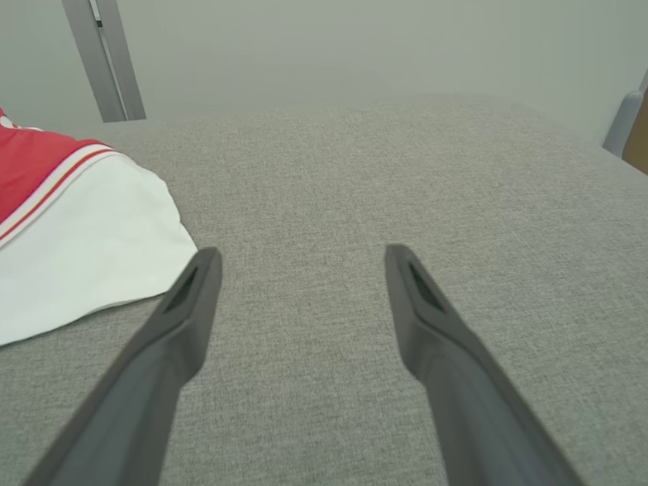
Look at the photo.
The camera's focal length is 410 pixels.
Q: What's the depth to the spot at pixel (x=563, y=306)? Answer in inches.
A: Around 8.8 inches.
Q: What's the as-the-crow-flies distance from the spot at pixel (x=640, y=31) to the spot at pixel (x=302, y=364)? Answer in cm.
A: I'd say 94.9 centimetres.
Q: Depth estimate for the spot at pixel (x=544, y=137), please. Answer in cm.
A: About 38.8 centimetres from the camera.
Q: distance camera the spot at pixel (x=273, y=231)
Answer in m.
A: Maybe 0.253 metres.
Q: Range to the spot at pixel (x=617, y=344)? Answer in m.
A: I'd estimate 0.207 metres.
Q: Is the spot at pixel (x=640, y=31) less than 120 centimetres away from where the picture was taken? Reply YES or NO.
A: YES
